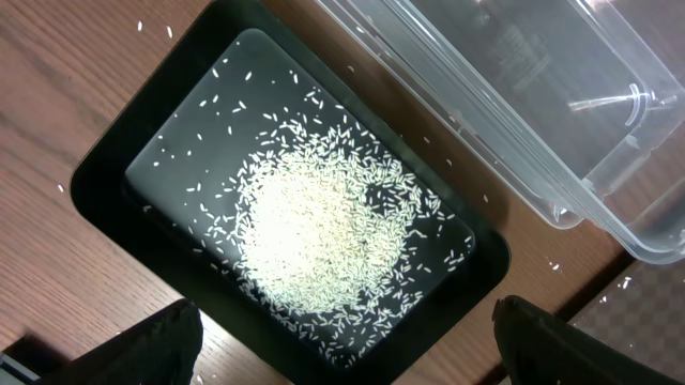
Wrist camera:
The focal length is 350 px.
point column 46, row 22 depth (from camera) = 0.25 m
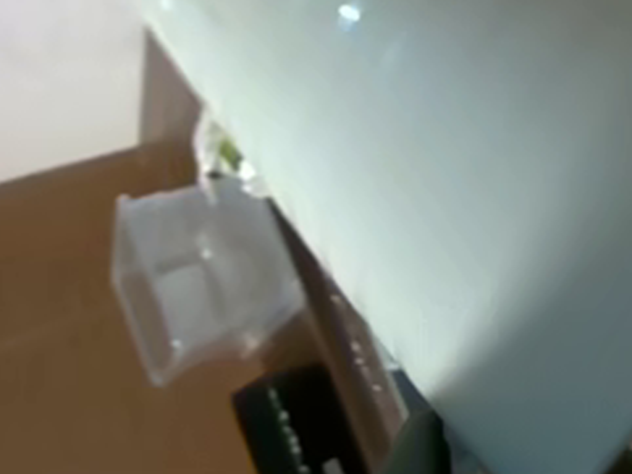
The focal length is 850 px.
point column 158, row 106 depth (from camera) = 1.07 m
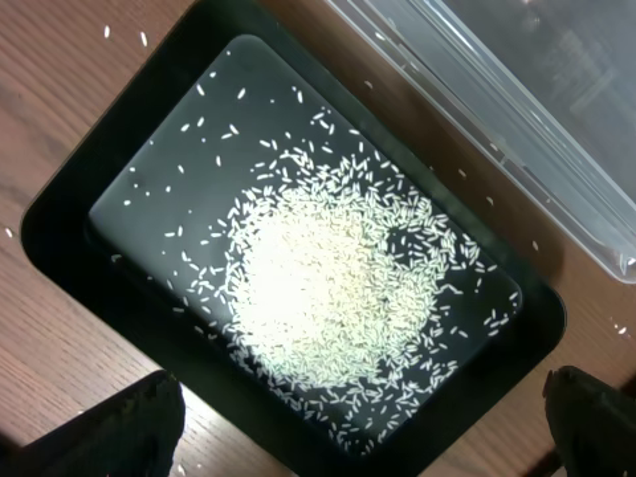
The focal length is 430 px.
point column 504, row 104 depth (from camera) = 0.17 m
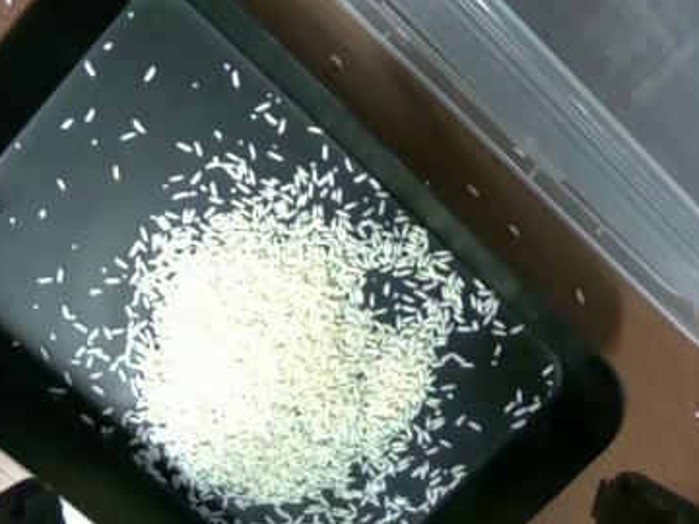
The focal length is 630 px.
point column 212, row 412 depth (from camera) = 0.28 m
